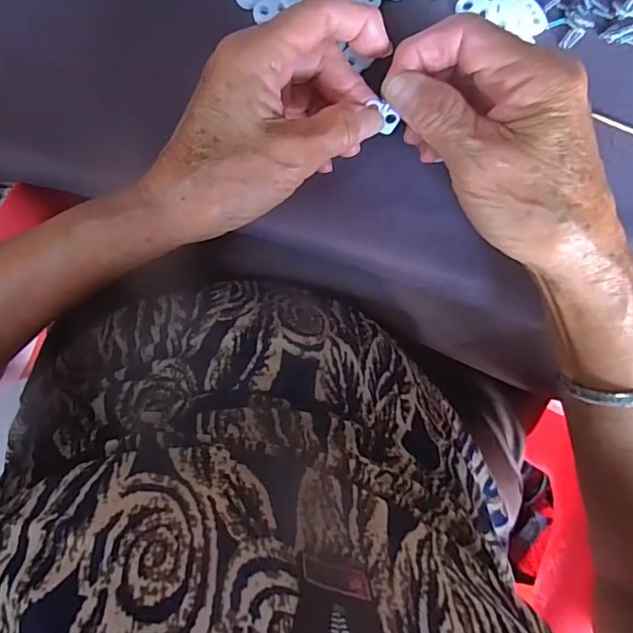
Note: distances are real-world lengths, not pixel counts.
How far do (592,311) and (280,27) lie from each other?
0.608 feet

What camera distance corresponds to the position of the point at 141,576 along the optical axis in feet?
0.525

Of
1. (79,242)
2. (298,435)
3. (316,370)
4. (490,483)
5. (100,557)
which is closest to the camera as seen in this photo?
(100,557)

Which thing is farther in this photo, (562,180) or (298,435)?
(298,435)

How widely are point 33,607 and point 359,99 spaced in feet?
0.776

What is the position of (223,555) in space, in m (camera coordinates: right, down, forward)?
(-0.034, 0.080, 0.179)

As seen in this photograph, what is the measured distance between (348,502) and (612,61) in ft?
0.965

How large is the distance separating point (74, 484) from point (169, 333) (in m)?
0.117

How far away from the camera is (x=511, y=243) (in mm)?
237

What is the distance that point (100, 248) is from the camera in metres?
0.210

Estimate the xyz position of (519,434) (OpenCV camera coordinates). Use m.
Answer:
(0.144, 0.084, 0.416)

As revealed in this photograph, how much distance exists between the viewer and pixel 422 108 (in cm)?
23.1

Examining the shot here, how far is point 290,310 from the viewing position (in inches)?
12.24

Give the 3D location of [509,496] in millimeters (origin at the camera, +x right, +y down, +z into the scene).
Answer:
(138, 131, 425)

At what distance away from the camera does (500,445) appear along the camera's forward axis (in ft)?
1.361

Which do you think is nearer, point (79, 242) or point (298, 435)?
point (79, 242)

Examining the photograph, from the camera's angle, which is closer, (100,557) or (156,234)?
(100,557)

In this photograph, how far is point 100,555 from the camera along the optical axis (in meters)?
0.163

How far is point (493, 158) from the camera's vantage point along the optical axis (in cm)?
22.0

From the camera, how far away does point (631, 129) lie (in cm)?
32.4

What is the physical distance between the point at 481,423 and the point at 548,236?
0.692ft

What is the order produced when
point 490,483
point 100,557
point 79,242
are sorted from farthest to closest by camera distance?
point 490,483
point 79,242
point 100,557

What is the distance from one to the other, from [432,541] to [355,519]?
0.037 meters
